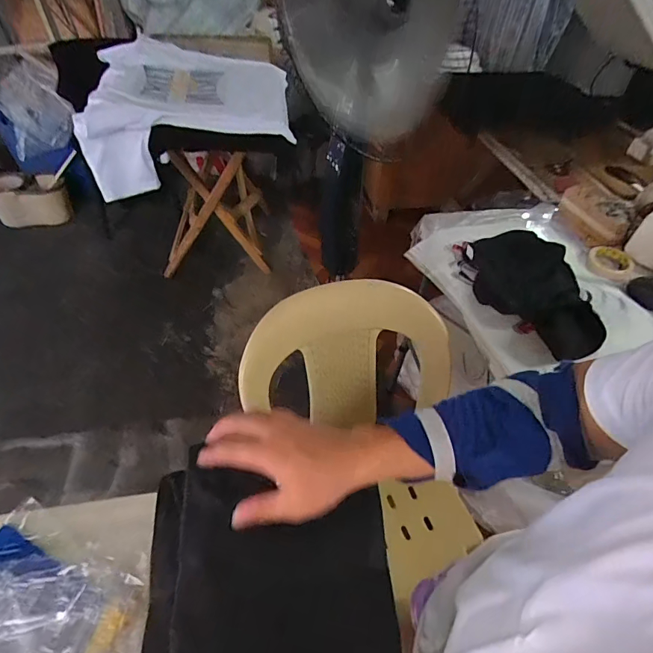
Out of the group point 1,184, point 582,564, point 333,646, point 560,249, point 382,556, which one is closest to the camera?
point 582,564

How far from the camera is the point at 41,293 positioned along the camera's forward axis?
2238 mm

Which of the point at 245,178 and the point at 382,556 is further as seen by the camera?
the point at 245,178

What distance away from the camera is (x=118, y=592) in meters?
0.485

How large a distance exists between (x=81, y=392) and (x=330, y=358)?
4.278ft

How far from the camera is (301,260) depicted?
2.284 metres

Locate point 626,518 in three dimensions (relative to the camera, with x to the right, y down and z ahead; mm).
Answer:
(157, 101, 221)

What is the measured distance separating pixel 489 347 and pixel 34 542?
0.801 meters

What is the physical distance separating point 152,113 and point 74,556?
1229 millimetres

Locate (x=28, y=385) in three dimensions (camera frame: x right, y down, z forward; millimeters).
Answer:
(-1206, 237, 1702)

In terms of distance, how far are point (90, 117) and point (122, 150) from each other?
121 millimetres

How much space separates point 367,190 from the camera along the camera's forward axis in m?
2.438

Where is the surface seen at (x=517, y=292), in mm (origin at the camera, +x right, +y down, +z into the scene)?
(402, -72, 888)

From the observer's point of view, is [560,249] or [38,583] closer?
[38,583]

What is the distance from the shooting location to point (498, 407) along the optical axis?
0.377m

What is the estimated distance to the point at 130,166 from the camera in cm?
139.9

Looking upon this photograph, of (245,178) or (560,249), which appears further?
(245,178)

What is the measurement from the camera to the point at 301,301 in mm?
818

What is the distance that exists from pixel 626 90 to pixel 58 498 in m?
2.813

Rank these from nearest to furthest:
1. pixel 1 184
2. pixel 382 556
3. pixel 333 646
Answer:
pixel 333 646, pixel 382 556, pixel 1 184

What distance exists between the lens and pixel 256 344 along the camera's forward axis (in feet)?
2.684

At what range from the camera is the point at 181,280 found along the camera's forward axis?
7.459 ft

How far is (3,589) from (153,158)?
52.15 inches
